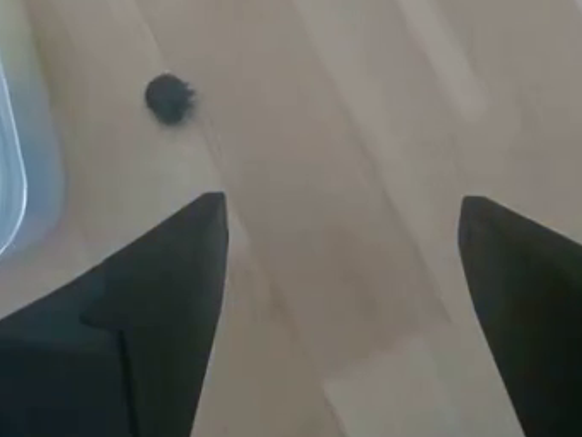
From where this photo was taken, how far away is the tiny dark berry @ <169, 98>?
18 cm
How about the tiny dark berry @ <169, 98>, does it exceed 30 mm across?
no
